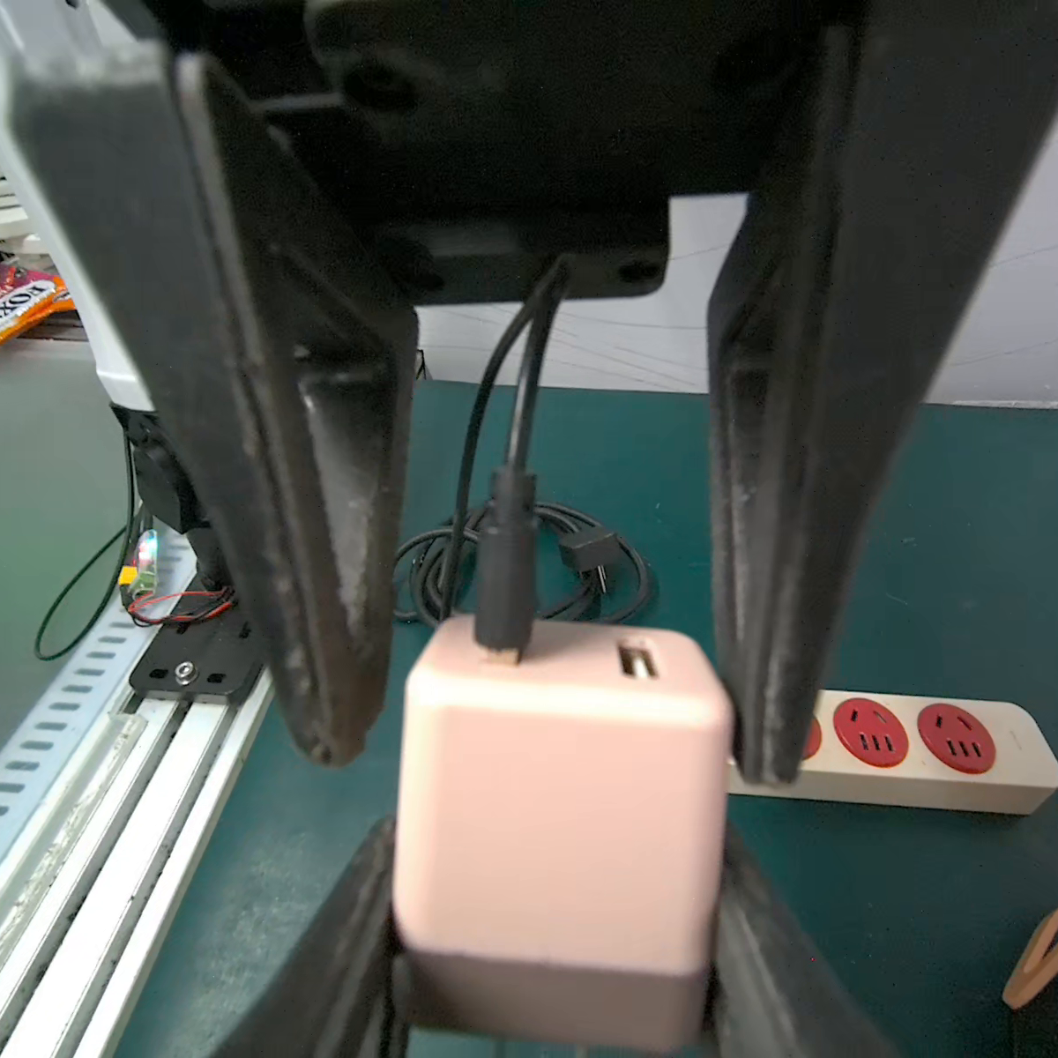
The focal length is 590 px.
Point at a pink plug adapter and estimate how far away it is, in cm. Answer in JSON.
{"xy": [562, 755], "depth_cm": 7.1}
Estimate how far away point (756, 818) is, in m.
0.323
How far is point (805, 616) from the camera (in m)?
0.071
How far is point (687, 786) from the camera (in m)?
0.072
